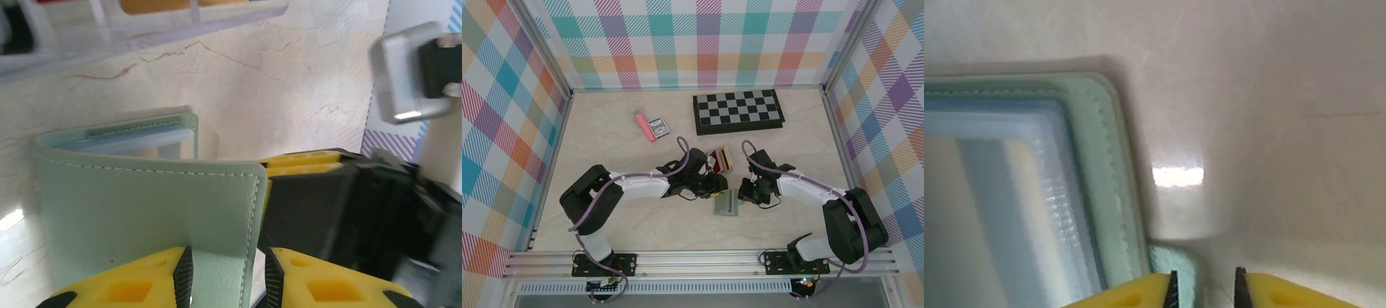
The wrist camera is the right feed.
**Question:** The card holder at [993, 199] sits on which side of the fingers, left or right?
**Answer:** Left.

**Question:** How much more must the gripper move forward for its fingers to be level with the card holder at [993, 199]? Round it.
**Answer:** Around 1 in.

